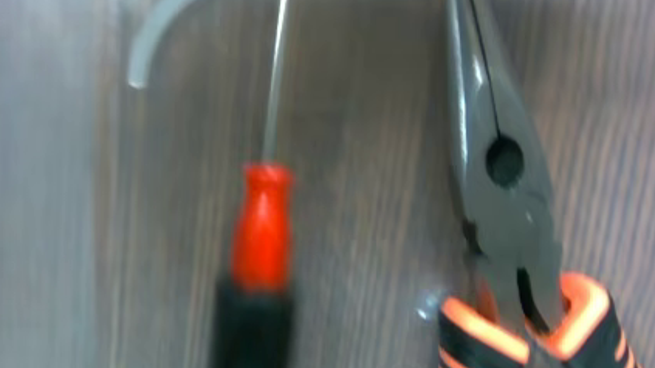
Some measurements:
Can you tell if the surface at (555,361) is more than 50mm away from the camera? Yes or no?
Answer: Yes.
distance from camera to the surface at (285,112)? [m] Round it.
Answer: 0.12m.
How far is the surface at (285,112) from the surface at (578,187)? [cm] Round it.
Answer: 7cm.
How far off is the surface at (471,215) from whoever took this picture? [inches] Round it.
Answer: 4in.
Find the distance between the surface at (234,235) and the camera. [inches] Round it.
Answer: 5in.
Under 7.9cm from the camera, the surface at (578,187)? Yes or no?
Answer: No.
